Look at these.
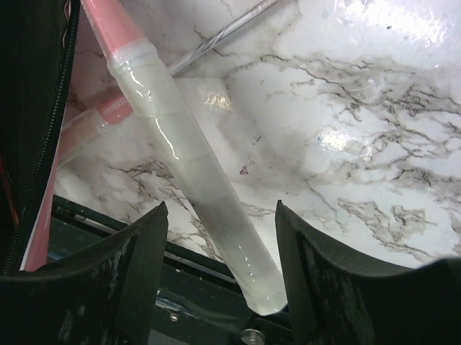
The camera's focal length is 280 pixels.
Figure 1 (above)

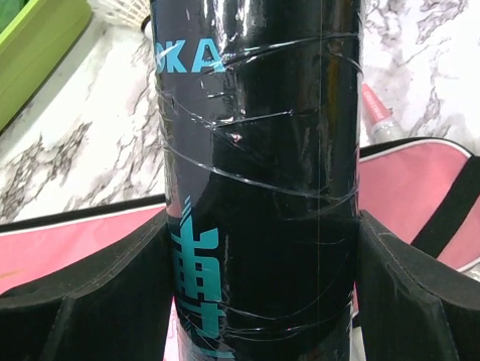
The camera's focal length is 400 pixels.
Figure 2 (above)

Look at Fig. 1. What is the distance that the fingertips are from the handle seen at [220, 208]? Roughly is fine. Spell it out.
Two millimetres
